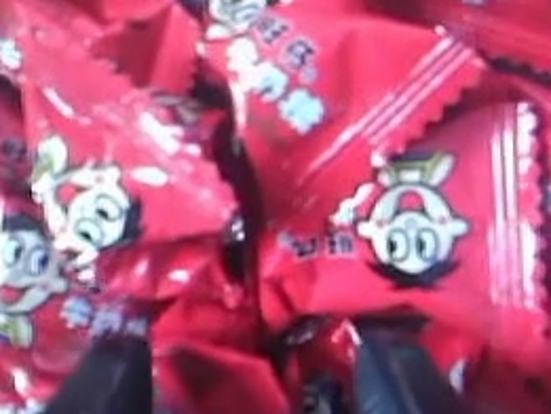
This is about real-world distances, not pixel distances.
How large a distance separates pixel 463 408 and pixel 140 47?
0.061 metres

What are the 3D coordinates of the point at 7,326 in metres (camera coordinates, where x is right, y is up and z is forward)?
(-0.034, -0.015, 0.135)

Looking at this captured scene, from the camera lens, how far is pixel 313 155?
12.4 cm

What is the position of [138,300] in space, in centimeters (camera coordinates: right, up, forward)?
(-1.8, -1.2, 13.5)

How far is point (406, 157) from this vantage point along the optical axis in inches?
4.96

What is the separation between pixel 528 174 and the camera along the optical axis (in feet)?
0.412

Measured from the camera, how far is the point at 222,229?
0.122m

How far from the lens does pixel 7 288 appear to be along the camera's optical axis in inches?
5.28

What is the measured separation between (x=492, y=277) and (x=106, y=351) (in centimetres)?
4.7

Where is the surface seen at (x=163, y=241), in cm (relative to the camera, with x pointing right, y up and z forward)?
(-1.4, -0.4, 12.7)

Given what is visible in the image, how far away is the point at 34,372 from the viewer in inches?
5.46

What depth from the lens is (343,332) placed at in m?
0.139

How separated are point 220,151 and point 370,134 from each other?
0.018m

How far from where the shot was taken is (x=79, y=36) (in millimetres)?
124

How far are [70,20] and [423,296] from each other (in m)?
0.056

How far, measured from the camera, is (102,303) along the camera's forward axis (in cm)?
13.7
